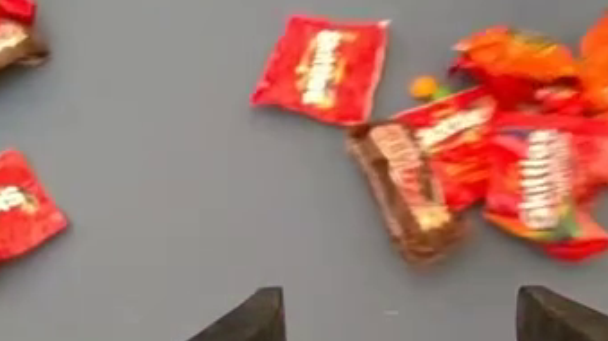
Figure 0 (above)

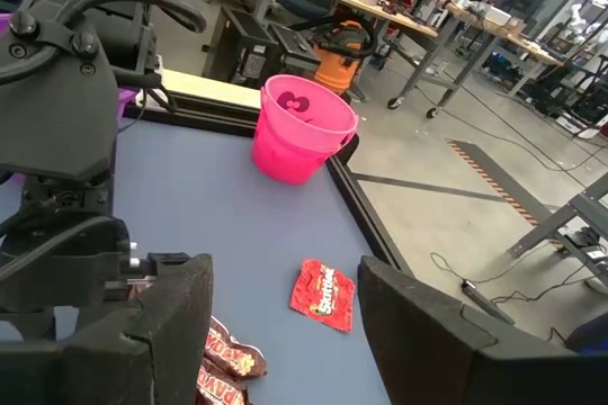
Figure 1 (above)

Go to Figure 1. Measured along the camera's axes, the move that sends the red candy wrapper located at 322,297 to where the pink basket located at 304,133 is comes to 1 cm to the left, 20 cm up and 7 cm forward.
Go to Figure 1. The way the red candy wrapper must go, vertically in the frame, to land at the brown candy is down.
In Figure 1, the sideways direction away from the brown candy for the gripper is right.
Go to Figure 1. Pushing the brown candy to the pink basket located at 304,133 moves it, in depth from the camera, farther
